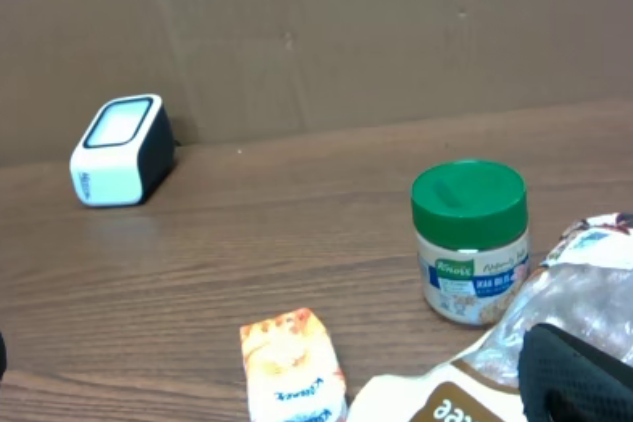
Operator: How far across, left or right, is the jar at [471, 216] from the jaws? No need to be exact.
Robot: right by 4 inches
Operator: How far ahead, along the approach direction, is the jar at [471, 216] from the gripper fingers? No need to be exact.
Robot: 7 inches
